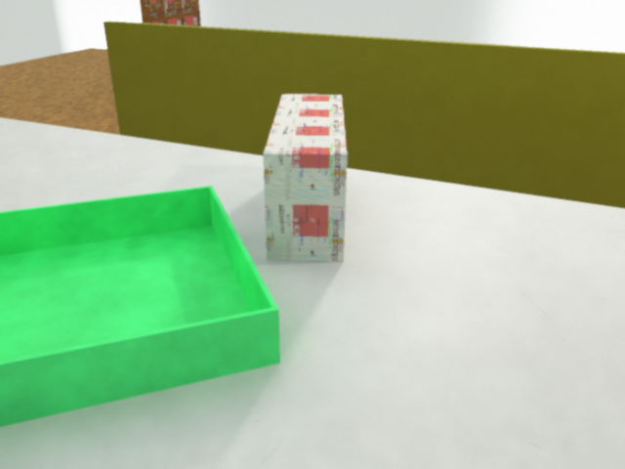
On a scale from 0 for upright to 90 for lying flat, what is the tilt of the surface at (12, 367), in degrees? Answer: roughly 1 deg
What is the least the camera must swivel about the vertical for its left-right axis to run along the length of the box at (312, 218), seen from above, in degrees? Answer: roughly 89 deg
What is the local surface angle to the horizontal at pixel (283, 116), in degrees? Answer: roughly 0 deg
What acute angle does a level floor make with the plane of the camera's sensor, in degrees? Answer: roughly 63 deg
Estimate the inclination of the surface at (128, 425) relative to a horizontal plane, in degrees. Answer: roughly 0 deg
